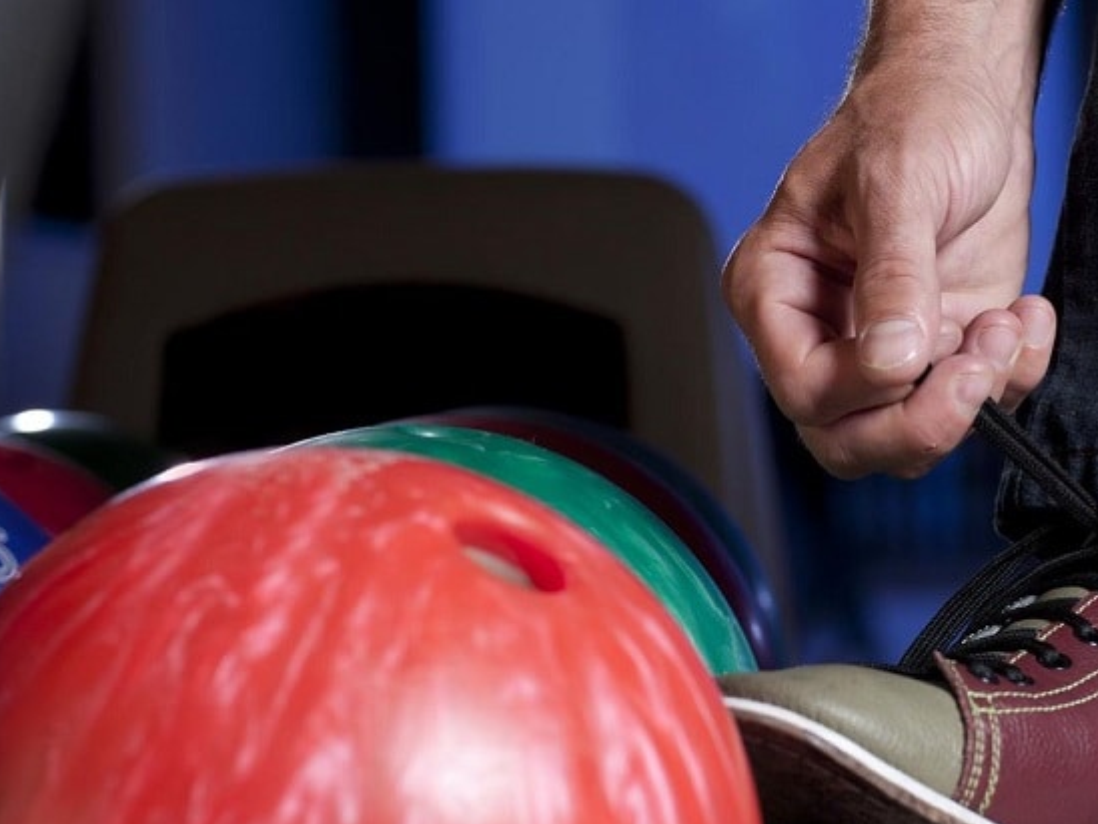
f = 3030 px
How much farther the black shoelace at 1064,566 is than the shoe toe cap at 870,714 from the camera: 20 centimeters.
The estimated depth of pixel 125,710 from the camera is 88 centimeters.
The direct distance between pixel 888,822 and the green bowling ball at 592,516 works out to 29 centimeters.
